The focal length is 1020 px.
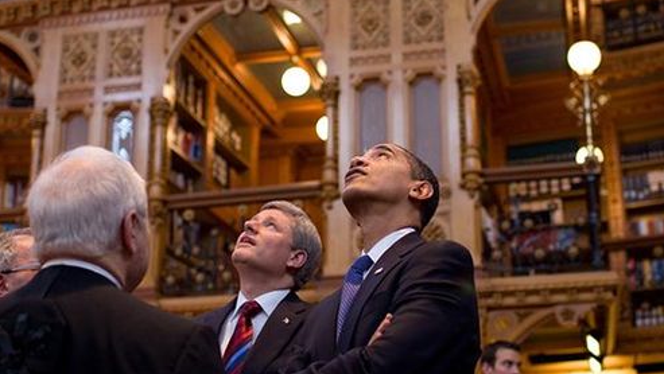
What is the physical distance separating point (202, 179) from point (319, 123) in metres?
1.19

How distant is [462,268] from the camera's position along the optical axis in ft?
7.21

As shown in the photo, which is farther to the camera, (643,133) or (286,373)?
(643,133)

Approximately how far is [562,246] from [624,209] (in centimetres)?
210

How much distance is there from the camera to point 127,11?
8.41 metres

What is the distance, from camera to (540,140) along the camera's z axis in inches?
393

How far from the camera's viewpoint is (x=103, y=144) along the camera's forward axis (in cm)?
814

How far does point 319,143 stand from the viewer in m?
10.8

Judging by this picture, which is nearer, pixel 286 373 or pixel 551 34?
pixel 286 373

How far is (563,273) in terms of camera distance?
6832 millimetres

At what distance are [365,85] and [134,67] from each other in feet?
6.34

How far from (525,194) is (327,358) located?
18.6 ft

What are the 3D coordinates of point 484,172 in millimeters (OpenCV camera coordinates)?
(1058, -98, 7083)

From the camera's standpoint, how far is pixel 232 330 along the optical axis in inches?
108

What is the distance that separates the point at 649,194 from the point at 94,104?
15.5ft

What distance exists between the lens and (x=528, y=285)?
6.75 m

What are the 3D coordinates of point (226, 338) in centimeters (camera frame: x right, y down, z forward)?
(-28, 41, 275)

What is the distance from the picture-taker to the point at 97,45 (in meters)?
8.40

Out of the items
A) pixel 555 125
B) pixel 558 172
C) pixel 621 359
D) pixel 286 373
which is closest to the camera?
pixel 286 373

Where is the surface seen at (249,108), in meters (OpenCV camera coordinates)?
(-0.80, -0.76, 10.03)

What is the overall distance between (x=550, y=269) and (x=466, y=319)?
4979mm

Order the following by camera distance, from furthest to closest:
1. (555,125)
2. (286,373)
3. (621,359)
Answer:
(555,125) → (621,359) → (286,373)
